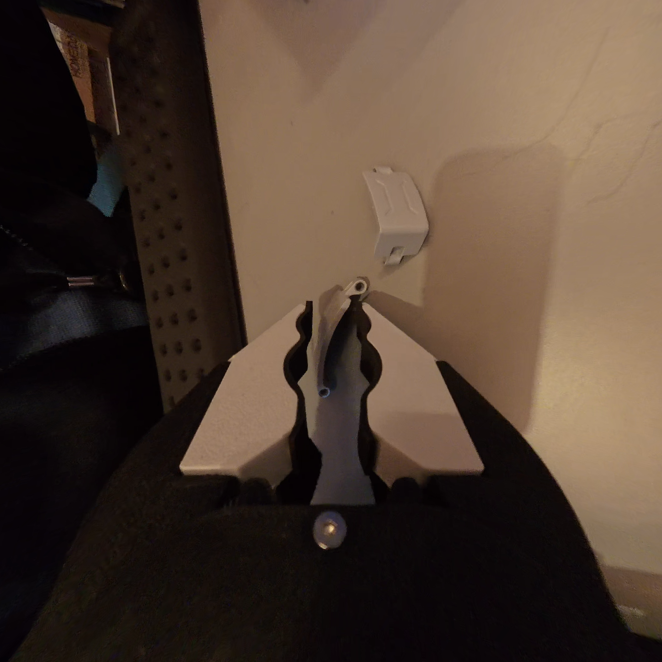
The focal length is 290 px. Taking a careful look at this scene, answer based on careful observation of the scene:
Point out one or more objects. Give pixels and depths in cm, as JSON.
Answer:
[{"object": "pale table", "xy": [473, 101], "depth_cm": 12.3}, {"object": "pale clip-like cover", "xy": [397, 216], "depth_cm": 12.6}]

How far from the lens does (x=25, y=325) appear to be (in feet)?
0.697

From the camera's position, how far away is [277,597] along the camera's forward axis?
42 mm

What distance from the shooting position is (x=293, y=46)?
0.167m

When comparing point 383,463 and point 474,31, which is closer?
point 383,463

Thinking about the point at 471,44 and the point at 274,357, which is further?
the point at 471,44

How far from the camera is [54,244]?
0.804ft

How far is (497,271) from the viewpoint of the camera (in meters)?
0.123

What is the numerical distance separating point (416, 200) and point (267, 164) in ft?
0.353

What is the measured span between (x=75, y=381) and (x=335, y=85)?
27.0cm

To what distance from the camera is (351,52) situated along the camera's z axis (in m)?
0.149

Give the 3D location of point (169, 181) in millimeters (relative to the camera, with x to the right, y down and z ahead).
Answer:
(-115, -107, 206)

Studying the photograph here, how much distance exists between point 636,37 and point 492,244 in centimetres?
7.5

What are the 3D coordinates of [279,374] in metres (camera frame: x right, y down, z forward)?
(-0.016, 0.013, 0.088)

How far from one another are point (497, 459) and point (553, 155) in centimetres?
11.7

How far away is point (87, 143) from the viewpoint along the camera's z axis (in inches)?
12.31

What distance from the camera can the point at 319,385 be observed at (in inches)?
6.49

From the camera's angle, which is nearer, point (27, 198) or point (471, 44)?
point (471, 44)
